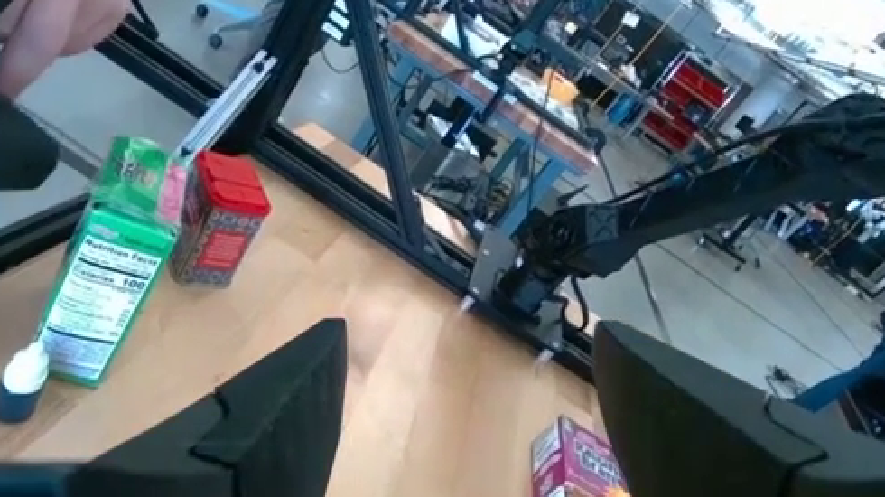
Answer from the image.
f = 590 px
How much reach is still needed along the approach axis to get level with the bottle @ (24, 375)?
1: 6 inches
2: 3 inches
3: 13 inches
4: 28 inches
1
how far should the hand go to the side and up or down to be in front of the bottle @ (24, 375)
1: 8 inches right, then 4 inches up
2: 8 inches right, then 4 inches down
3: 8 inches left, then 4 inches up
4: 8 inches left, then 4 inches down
4
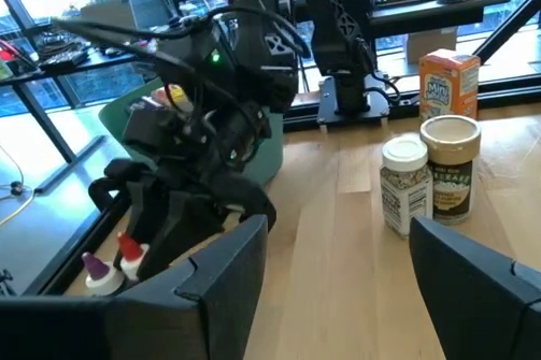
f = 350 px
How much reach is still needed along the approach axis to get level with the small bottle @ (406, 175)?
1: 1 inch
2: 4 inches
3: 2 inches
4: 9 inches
4
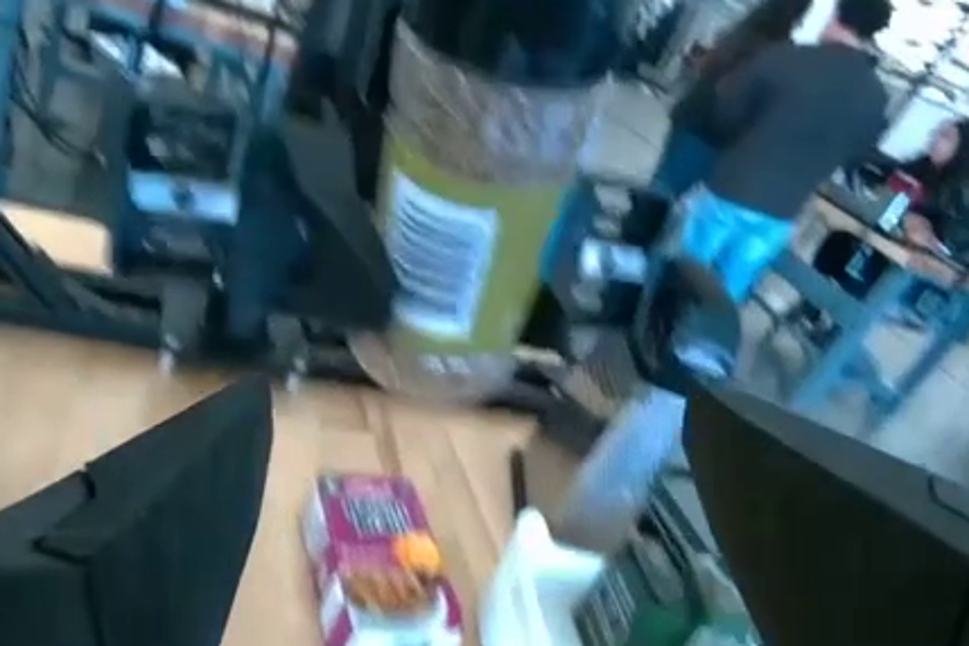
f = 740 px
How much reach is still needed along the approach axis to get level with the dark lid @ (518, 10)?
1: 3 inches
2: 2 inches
2
